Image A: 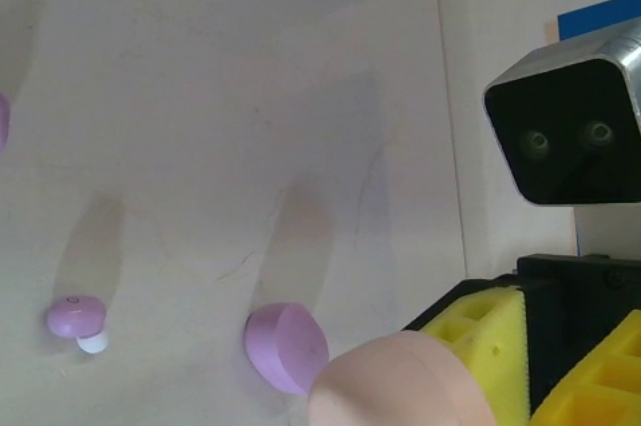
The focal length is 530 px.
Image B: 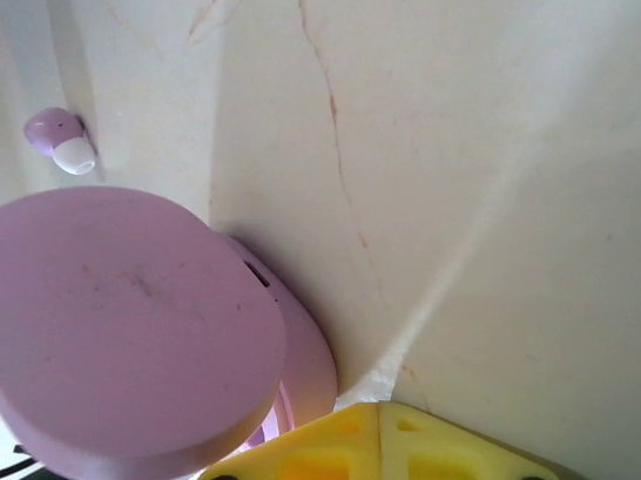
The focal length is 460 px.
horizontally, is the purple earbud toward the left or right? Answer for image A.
Left
